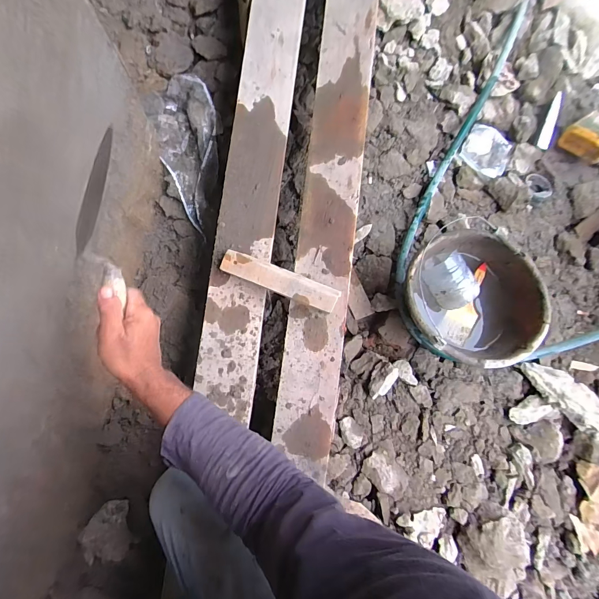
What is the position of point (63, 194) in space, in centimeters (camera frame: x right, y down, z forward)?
(-34.6, -15.3, 48.9)

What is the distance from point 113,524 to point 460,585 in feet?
2.414

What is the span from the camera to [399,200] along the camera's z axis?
2.948ft

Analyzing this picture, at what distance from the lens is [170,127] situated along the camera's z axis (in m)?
0.840

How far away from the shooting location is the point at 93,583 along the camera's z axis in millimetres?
672

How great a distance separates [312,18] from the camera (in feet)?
2.739

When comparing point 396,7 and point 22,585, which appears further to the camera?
point 396,7

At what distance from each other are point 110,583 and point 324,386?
605 mm

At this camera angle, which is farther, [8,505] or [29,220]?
[8,505]

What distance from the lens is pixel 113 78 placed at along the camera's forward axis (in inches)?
21.86

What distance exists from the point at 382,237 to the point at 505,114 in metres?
0.540

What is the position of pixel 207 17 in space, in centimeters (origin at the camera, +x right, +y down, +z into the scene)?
(-23.9, -73.2, 86.8)

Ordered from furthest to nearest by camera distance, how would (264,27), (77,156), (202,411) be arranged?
(264,27), (77,156), (202,411)

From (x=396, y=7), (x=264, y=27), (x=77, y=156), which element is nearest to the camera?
(x=77, y=156)

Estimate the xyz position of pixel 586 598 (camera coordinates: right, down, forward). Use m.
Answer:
(0.631, 0.658, 0.734)

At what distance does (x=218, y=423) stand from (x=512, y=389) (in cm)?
76.3

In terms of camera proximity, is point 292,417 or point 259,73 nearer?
point 292,417

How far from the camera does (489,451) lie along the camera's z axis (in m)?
0.780

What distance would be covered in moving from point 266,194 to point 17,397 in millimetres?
525

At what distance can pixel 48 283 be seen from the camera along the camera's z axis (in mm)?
501

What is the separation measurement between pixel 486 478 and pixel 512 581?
0.699ft

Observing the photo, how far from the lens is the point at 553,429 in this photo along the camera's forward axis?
0.834 meters

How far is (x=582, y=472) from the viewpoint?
2.652ft
